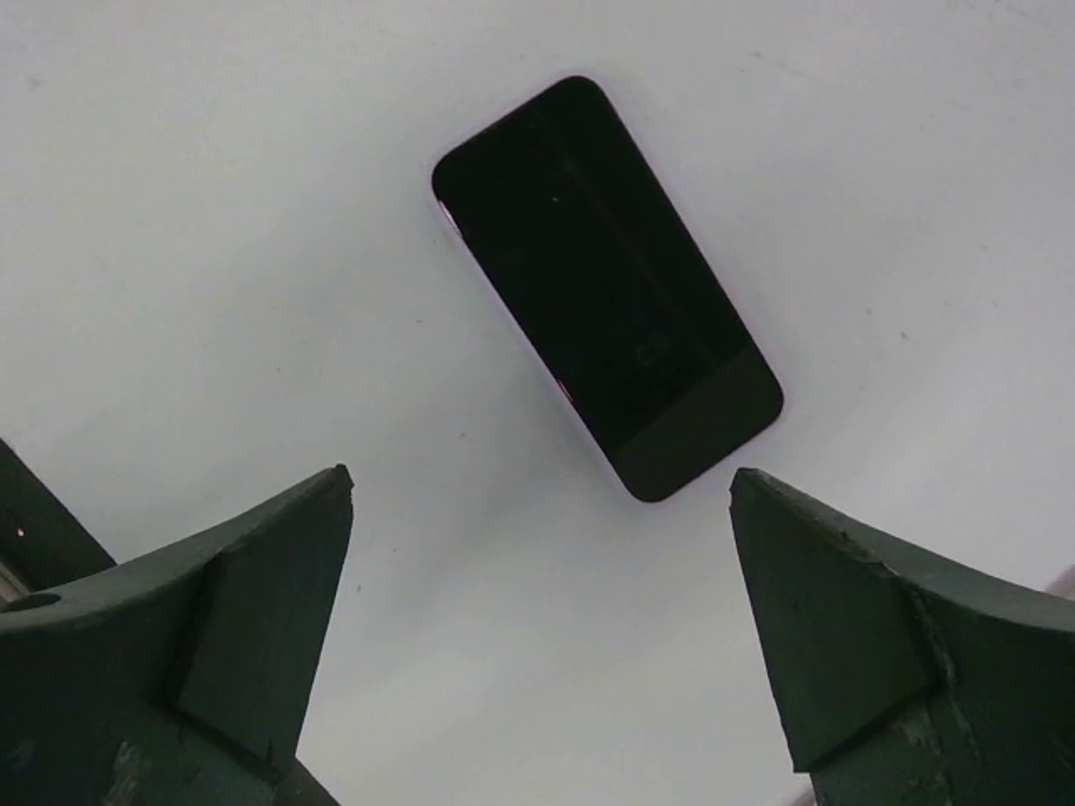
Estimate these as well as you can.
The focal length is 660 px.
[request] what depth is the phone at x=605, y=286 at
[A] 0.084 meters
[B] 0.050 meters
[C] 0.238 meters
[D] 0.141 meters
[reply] C
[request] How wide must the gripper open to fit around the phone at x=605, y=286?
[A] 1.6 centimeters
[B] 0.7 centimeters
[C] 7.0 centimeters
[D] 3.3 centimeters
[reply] C
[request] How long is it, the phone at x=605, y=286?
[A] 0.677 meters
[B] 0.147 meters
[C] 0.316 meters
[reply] B
